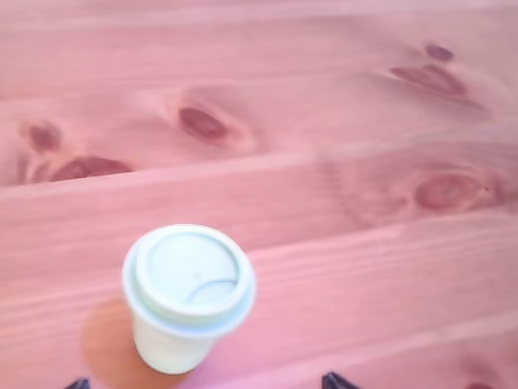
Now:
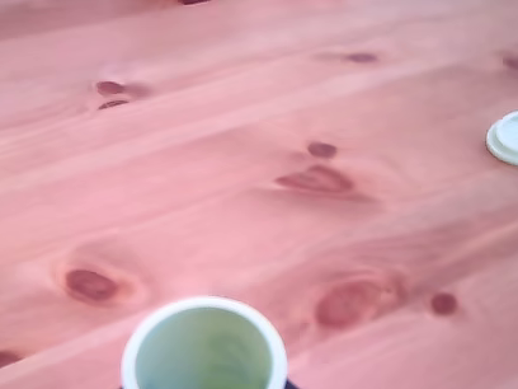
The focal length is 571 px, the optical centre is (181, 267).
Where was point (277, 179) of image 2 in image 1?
[391, 69]
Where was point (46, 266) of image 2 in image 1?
[161, 98]
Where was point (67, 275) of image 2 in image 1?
[181, 110]
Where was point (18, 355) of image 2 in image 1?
[130, 167]
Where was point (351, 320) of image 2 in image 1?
[447, 207]
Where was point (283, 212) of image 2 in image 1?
[394, 100]
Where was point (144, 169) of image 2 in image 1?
[262, 33]
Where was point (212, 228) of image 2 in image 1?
[323, 99]
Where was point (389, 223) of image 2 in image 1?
[495, 131]
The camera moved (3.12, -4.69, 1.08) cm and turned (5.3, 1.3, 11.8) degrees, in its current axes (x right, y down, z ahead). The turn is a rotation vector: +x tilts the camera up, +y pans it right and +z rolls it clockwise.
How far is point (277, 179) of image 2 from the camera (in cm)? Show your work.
Match in image 1: (391, 69)
Lens distortion: small
Corrected for the turn = (391, 69) rotated by (-5.3, -1.3, -11.8) degrees = (333, 92)
Disparity in y = 92 - 179 = -87 px
Pixels from centre = 92 - 267 = -175 px
Depth = (focal length * move down - pixels from centre * move ahead) / disparity = (571 * (-4.69) - (-175) * 1.08) / (-87) = (-2677.99 - (-189)) / (-87) = -2488.99 / (-87) = 28.6 cm
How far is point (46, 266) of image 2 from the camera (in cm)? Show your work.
Match in image 1: (161, 98)
Lens distortion: small
Corrected for the turn = (161, 98) rotated by (-5.3, -1.3, -11.8) degrees = (121, 162)
Disparity in y = 162 - 266 = -104 px
Pixels from centre = 162 - 267 = -105 px
Depth = (focal length * move down - pixels from centre * move ahead) / disparity = (571 * (-4.69) - (-105) * 1.08) / (-104) = (-2677.99 - (-113.4)) / (-104) = -2564.59 / (-104) = 24.7 cm
